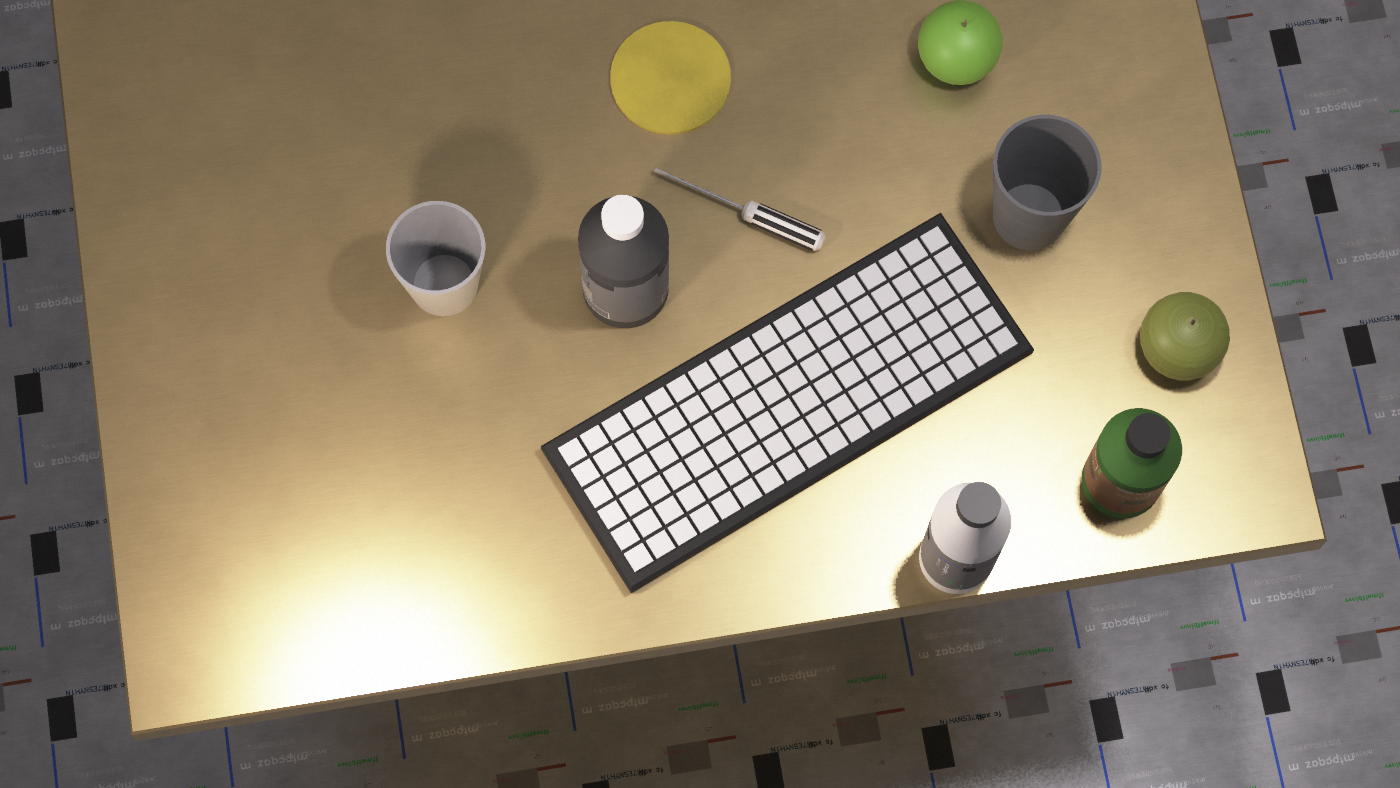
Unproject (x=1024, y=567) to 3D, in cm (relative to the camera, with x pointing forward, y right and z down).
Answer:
(207.1, 24.2, 12.9)

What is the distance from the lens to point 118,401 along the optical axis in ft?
6.892

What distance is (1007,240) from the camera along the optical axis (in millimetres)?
2140

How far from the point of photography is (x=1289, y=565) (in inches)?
109.79

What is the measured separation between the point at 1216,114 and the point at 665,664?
0.870 meters

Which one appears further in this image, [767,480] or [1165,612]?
[1165,612]

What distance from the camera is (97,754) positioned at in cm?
271.9

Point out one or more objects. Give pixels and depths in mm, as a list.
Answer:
- screwdriver [769,219]: 2132 mm
- coaster [670,77]: 2179 mm

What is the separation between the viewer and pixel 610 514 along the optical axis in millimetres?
2062

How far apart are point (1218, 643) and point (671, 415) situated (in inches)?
35.31

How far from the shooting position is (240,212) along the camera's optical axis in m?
2.146

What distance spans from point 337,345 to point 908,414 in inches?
17.19

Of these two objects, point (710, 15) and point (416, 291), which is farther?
point (710, 15)

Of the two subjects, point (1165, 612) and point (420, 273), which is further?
point (1165, 612)

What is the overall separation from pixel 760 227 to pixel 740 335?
91 mm

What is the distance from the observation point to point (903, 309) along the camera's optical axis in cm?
211.1

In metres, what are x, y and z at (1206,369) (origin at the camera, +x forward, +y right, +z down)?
(2.076, 0.378, -0.018)

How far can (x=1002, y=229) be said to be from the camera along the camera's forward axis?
212.6cm
